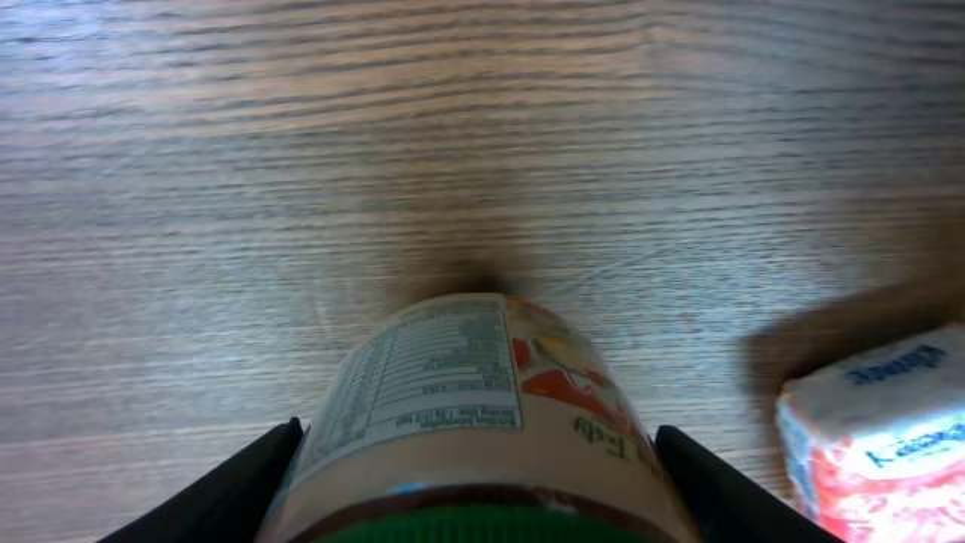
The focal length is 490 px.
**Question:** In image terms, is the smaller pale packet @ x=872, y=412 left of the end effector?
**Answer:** no

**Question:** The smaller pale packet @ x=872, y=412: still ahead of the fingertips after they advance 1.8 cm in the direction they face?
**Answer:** yes

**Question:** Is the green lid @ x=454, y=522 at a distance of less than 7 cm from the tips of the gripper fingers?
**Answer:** yes

